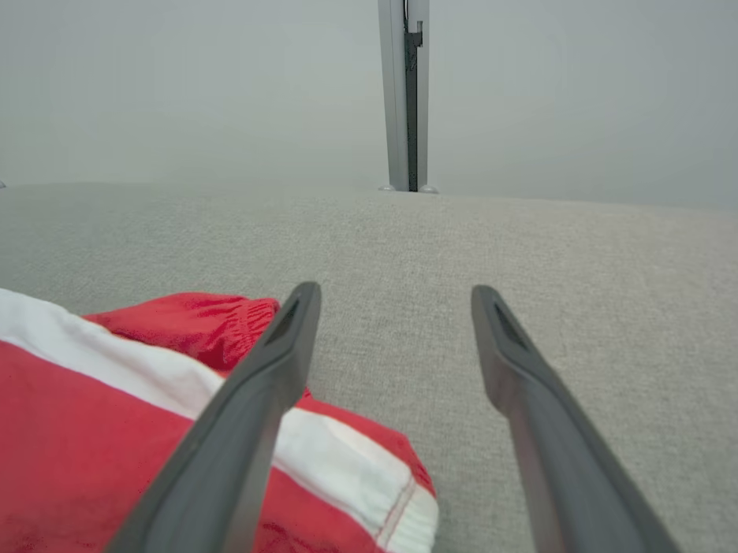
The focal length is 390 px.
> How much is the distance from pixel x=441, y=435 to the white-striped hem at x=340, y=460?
7.0 centimetres
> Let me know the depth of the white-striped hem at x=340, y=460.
11.5 centimetres
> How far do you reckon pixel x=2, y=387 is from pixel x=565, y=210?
39.7 centimetres
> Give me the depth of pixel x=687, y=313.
21.3 centimetres
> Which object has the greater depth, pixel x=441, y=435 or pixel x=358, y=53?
pixel x=358, y=53
